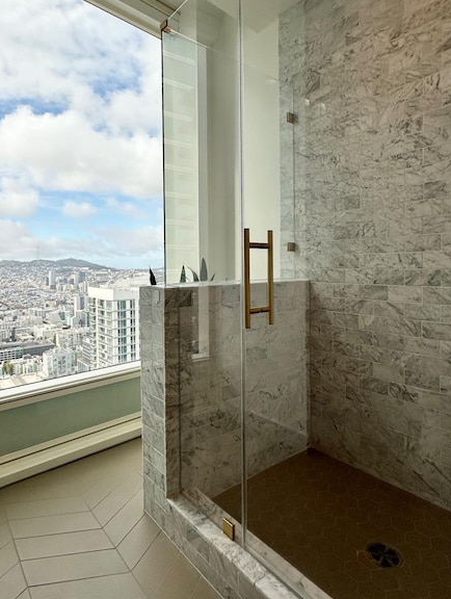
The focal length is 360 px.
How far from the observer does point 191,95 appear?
6.50 ft

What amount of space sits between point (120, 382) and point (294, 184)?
1.82 meters

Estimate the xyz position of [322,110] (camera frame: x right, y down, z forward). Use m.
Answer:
(0.56, -1.09, 2.02)

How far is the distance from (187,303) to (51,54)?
1.89 m

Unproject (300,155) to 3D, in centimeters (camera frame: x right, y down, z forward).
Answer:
(45, -85, 209)

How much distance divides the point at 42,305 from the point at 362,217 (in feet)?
6.75

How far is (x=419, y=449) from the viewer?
5.84 feet

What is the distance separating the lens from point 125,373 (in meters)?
2.69

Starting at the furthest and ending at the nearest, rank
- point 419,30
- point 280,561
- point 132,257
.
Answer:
1. point 132,257
2. point 419,30
3. point 280,561

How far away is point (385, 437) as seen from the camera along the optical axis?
1.91m

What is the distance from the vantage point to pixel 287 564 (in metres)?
1.33

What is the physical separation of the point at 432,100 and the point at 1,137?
2.33 m

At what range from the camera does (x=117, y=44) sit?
2.53 metres

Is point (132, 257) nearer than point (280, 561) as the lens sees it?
No

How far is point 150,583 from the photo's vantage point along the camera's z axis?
1.46 meters

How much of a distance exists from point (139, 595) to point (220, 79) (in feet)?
7.63

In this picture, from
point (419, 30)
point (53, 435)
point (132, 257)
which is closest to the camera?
point (419, 30)

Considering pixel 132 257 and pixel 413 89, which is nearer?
pixel 413 89

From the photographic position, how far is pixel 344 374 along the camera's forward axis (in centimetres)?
204

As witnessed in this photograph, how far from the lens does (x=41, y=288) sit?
2.40 meters

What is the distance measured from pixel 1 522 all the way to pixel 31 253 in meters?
1.48

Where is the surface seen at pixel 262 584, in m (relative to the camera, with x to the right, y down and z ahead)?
(0.12, 0.94, 1.24)
